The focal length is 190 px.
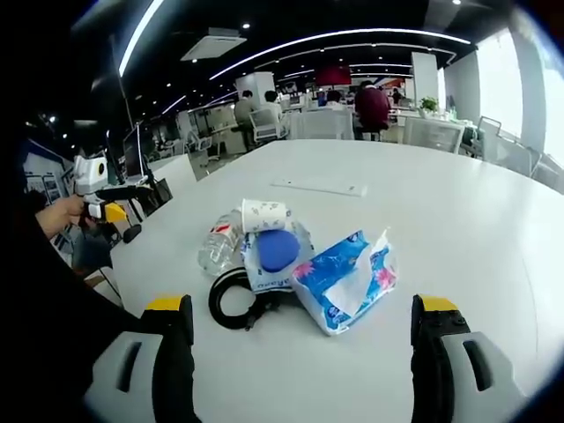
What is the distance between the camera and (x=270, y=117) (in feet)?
8.485

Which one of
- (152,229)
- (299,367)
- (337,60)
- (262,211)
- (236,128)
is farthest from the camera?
(337,60)

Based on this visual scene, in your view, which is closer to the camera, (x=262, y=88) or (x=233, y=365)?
(x=233, y=365)

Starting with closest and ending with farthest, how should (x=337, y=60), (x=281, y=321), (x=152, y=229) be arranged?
(x=281, y=321)
(x=152, y=229)
(x=337, y=60)

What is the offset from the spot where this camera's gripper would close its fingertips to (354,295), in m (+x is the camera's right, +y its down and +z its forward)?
(0.051, 0.032, 0.052)

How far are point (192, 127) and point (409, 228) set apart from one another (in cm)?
639.3

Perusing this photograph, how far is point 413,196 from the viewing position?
0.439 meters

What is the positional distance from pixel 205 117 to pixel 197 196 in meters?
5.883

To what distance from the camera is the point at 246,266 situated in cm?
30.4

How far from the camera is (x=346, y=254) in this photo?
25.6cm

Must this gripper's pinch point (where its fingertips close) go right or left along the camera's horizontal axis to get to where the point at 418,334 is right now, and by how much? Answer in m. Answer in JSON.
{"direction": "right", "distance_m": 0.060}

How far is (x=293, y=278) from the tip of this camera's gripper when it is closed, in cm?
11.4

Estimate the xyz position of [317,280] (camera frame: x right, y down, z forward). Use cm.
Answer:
(2.6, 8.1, 21.8)

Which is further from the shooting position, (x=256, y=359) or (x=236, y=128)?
(x=236, y=128)

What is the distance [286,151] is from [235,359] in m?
0.943

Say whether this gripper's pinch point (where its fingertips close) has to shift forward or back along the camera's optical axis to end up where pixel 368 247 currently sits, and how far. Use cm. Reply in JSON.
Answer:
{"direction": "forward", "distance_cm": 8.0}

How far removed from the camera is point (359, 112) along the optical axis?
215.7 cm

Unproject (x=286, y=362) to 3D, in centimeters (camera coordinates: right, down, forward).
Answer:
(-1.3, 19.2, 18.5)

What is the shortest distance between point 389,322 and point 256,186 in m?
0.563

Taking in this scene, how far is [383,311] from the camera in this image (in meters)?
0.221

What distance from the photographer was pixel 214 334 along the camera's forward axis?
224 millimetres

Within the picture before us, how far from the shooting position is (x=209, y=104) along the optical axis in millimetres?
4964

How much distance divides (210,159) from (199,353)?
4.707 metres

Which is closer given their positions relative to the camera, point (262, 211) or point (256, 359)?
point (256, 359)

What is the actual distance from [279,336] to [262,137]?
300.7 centimetres

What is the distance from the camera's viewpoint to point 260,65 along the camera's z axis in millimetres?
4096

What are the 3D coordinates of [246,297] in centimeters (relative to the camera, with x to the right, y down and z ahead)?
(-8.4, 13.8, 28.1)
